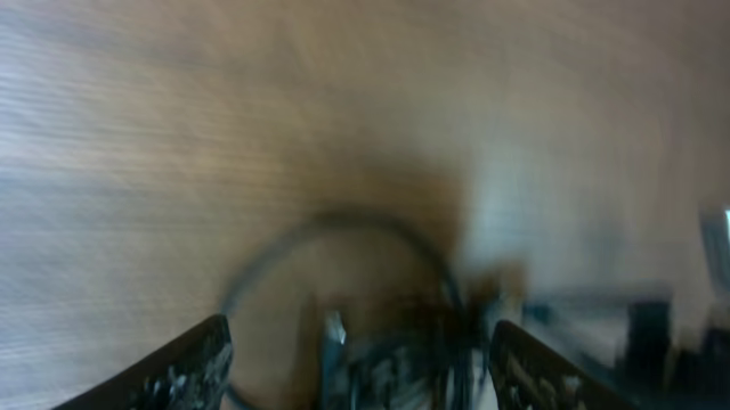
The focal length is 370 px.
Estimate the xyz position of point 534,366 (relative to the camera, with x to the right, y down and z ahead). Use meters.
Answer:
(0.036, 0.034, 0.077)

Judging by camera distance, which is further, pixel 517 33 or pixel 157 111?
pixel 517 33

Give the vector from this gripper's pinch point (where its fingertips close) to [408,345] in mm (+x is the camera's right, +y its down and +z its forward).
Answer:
(26, 47, 119)

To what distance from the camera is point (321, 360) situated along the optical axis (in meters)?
0.193

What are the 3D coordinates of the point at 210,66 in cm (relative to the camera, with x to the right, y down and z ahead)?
(-6.5, -5.8, 15.3)

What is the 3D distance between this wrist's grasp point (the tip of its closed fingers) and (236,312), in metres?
0.096

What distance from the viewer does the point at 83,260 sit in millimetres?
142

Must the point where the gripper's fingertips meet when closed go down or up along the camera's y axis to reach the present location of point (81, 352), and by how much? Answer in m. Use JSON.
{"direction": "down", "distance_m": 0.024}

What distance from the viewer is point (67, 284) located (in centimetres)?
14.0

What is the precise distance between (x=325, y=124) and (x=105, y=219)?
10.0cm

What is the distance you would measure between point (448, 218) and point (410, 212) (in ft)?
0.091

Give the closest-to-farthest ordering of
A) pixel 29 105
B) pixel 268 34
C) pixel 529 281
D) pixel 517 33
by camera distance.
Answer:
pixel 29 105, pixel 268 34, pixel 517 33, pixel 529 281

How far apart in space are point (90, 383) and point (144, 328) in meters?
0.028

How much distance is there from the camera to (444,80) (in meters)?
0.205

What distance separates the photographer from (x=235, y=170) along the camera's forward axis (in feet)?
0.533

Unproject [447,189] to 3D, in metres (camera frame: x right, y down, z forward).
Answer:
(0.048, -0.010, 0.215)

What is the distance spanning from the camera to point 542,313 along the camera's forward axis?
251 mm

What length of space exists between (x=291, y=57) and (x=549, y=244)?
212 millimetres

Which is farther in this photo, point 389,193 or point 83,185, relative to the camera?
point 389,193

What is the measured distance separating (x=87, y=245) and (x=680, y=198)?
44.2 centimetres

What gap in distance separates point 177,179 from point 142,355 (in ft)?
0.250

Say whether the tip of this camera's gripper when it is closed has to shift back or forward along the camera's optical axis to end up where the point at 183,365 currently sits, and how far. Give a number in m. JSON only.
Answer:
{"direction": "back", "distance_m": 0.020}

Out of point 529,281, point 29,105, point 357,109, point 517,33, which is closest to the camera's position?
point 29,105

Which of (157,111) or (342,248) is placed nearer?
(157,111)

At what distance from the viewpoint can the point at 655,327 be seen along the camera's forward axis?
0.685 ft

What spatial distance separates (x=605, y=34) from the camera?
0.857 ft

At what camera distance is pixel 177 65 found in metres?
0.148
